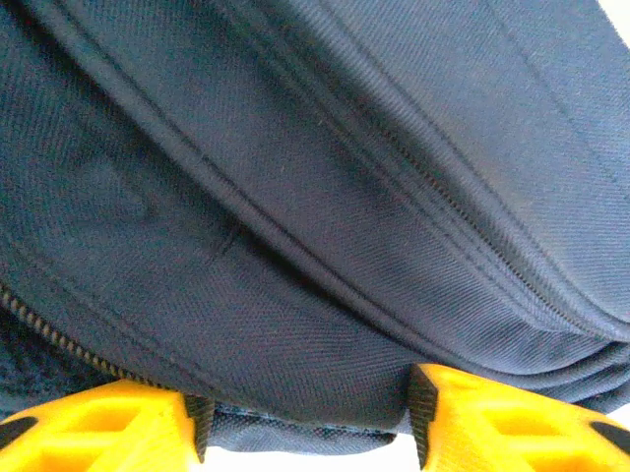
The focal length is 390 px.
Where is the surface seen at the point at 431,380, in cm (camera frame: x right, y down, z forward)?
(2.5, 2.9, 7.8)

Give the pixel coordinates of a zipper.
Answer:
(59,339)

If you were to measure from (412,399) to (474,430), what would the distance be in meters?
0.028

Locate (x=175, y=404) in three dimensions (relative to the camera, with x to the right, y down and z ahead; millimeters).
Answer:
(-24, 30, 69)

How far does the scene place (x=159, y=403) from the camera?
2.70 inches

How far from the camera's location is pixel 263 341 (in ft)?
0.301

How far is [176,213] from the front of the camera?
92 mm

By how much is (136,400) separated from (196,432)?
0.015 metres

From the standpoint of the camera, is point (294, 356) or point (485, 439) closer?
point (485, 439)

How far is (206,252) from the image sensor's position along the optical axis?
9.3 centimetres

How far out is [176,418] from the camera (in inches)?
2.67

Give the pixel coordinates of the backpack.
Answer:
(315, 247)

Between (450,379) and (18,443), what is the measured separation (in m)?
0.076

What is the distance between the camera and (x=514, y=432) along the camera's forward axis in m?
0.071

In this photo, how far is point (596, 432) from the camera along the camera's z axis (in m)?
0.060

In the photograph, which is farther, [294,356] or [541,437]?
[294,356]

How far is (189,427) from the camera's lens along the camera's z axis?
7.4cm

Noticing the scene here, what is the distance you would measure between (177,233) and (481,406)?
0.243ft
